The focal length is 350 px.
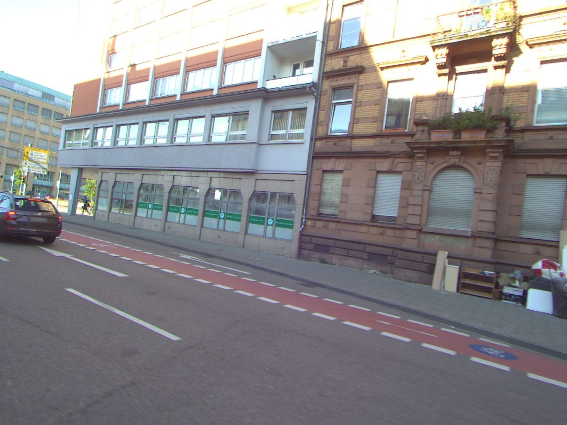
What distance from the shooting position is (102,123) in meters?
27.3

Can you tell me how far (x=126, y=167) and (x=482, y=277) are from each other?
2282 cm

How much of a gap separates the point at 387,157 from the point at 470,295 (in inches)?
241

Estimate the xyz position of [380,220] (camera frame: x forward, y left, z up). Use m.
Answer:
(15.58, -4.25, -0.34)

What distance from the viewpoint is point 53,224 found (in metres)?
10.8

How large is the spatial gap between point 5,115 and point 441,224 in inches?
3737

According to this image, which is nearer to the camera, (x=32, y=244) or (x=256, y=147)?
(x=32, y=244)

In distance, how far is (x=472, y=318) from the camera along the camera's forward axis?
8248 mm

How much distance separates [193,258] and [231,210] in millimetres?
6578

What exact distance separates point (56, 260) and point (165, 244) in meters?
8.36

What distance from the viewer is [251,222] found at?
1857 centimetres

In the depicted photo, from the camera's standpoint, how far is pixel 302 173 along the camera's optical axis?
17.0 metres

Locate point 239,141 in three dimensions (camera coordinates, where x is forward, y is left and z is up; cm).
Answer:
(1915, 242, 372)

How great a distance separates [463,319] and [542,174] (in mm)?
6832

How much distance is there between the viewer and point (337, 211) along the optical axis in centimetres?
1613

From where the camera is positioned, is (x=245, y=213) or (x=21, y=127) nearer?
(x=245, y=213)

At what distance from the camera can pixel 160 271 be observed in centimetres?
945

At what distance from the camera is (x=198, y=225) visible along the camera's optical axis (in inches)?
813

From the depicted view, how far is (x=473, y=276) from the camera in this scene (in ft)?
37.8

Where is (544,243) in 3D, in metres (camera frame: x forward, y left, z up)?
(11.58, -8.48, -0.96)

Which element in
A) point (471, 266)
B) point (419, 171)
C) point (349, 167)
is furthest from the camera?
point (349, 167)

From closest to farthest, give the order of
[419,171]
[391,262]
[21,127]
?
[419,171]
[391,262]
[21,127]

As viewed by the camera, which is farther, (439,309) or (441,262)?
(441,262)
